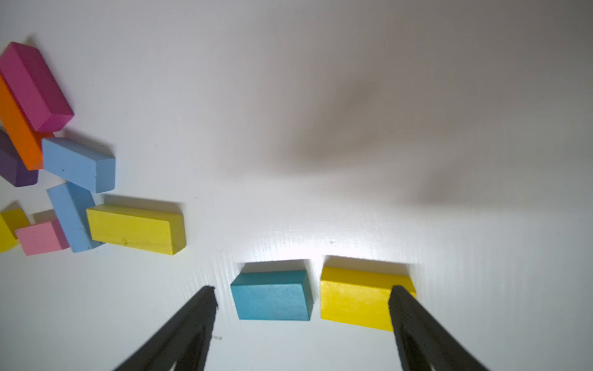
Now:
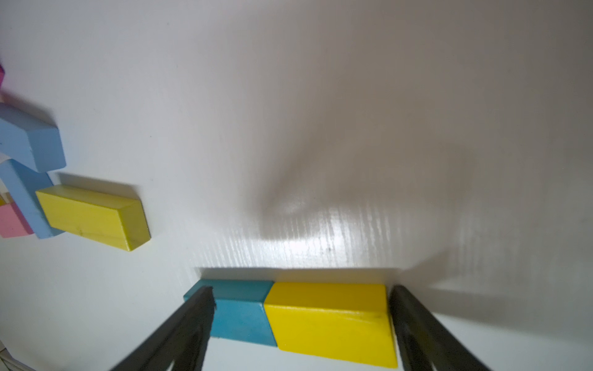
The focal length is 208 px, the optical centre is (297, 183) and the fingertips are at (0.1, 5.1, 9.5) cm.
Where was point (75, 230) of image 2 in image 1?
[119, 241]
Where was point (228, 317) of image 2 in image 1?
[264, 298]
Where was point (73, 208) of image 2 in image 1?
[122, 221]
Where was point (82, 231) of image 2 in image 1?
[127, 241]
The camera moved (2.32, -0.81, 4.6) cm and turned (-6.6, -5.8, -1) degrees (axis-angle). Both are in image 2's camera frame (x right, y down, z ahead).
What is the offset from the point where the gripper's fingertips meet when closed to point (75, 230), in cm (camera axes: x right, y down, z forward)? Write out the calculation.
Same point in image 1: (119, 241)
Lens distortion: small
Without the rotation = (119, 241) rotated by (6.6, 5.8, 1) degrees = (155, 210)
Parallax in x = 155 − 75 = 80 px
Pixels from centre = 155 − 297 = -142 px
Depth = (focal length × move right − pixels from centre × move ahead) / parallax = (208 × 2.32 − (-142) × 4.6) / 80 = (482.56 − (-653.2)) / 80 = 1135.76 / 80 = 14.2 cm
Right of the camera ≈ -15.3 cm
Down from the camera ≈ 3.0 cm
From the fingertips = (right, down, depth) − fingertips = (-15.3, 3.0, 14.2) − (0.1, 5.1, 9.5) = (-15.4, -2.1, 4.7) cm
If I closed now, would that point be between the fingertips? no
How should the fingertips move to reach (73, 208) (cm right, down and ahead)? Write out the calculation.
Same point in image 1: (122, 221)
Lens distortion: small
Without the rotation = (122, 221) rotated by (6.6, 5.8, 1) degrees = (157, 192)
Parallax in x = 157 − 73 = 84 px
Pixels from centre = 157 − 297 = -140 px
Depth = (focal length × move right − pixels from centre × move ahead) / parallax = (208 × 2.32 − (-140) × 4.6) / 84 = (482.56 − (-644)) / 84 = 1126.56 / 84 = 13.4 cm
Right of the camera ≈ -14.6 cm
Down from the camera ≈ 1.5 cm
From the fingertips = (right, down, depth) − fingertips = (-14.6, 1.5, 13.4) − (0.1, 5.1, 9.5) = (-14.7, -3.6, 3.9) cm
If I closed now, would that point be between the fingertips? no
